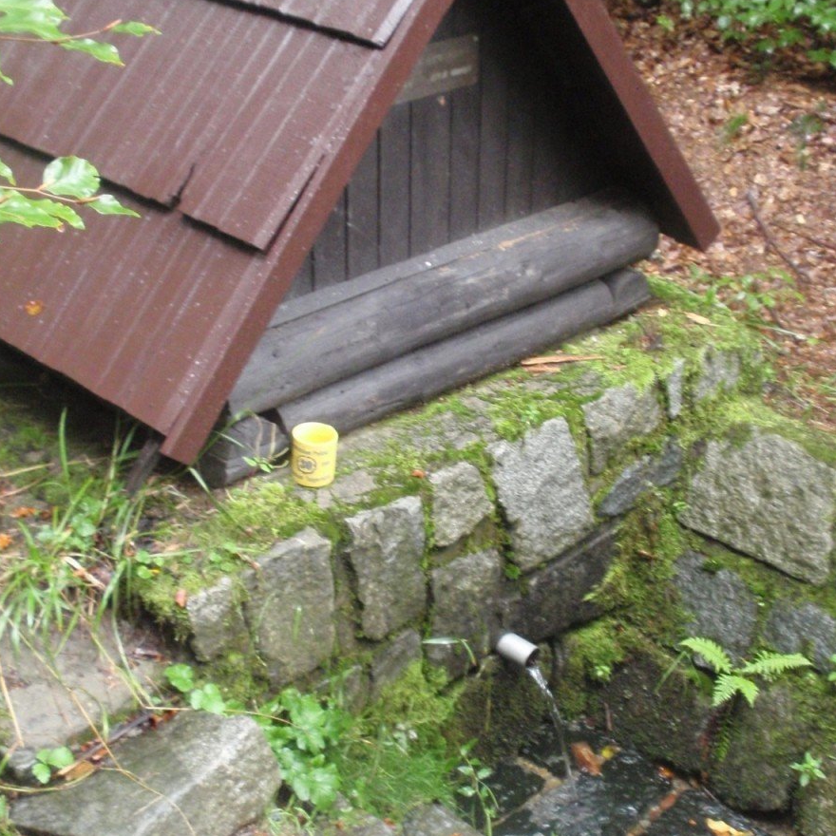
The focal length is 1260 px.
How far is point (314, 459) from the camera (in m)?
3.275
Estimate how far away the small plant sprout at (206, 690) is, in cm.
295.9
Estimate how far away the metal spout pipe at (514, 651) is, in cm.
392.4
